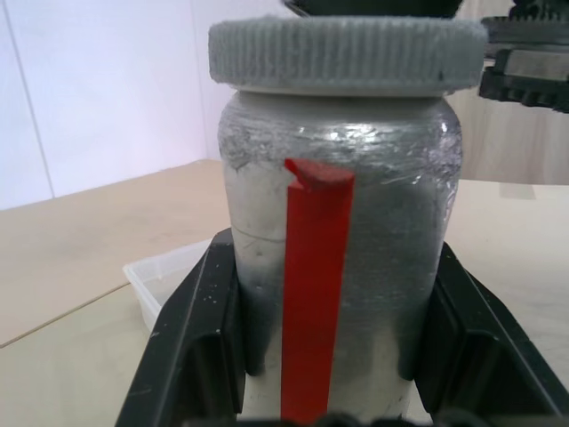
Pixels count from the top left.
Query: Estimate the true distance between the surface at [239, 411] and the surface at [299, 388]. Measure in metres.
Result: 0.012
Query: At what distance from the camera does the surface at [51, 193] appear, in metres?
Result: 0.587
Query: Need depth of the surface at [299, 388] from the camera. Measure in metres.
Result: 0.068
